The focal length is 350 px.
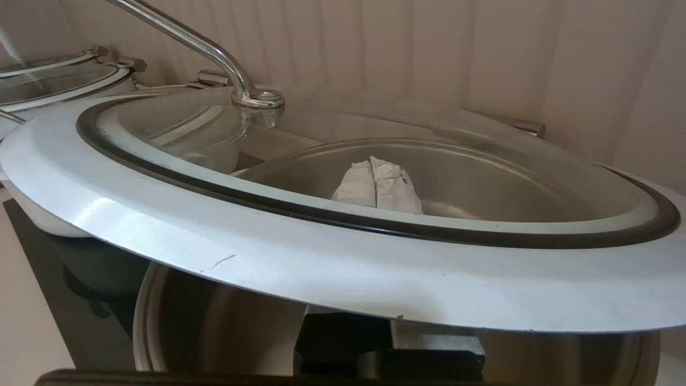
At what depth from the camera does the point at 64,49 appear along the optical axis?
1220 mm

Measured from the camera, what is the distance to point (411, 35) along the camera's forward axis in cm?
39.3

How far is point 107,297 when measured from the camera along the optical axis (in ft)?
1.223

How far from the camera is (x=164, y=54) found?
846 millimetres

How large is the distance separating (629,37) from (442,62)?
16.6 cm

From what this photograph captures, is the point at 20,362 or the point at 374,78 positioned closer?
the point at 20,362

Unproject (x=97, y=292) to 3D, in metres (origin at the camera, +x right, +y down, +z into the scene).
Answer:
(-0.276, 0.109, 0.380)

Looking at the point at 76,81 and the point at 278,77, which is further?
the point at 76,81

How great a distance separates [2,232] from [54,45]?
105.0 cm

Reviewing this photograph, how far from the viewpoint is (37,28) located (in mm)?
1169

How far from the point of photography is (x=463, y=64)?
1.211 feet

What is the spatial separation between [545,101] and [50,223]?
0.602m

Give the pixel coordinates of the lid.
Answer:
(322, 268)

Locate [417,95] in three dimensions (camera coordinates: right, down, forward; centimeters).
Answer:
(9.1, -12.3, 42.8)

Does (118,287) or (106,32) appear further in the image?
(106,32)

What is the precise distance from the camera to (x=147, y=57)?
3.015 feet

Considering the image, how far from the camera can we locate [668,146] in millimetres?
282

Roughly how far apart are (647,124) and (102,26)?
1.308 metres
